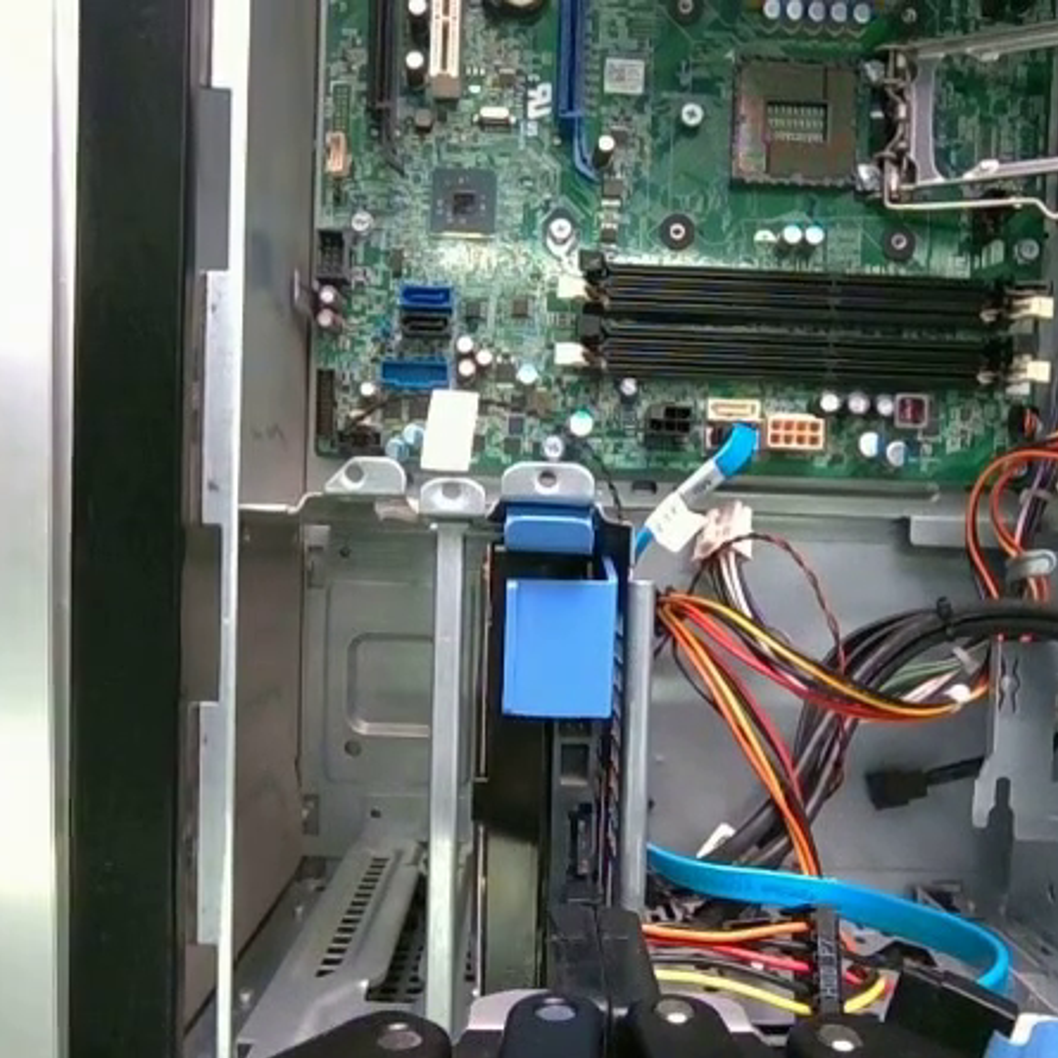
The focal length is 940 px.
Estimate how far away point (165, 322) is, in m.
0.159
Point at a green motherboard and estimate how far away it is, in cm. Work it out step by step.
Pixel: (555, 177)
Endpoints: (319, 225), (1042, 243)
Size in the image = √((1042 − 319)² + (243 − 225)²) = 723 px
Physical size ≈ 24.2 cm
Depth = focal length × physical size ÷ size in the image = 940 × 24.2 ÷ 723 = 31.5 cm
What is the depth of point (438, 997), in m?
0.184
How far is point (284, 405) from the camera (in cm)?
29.0
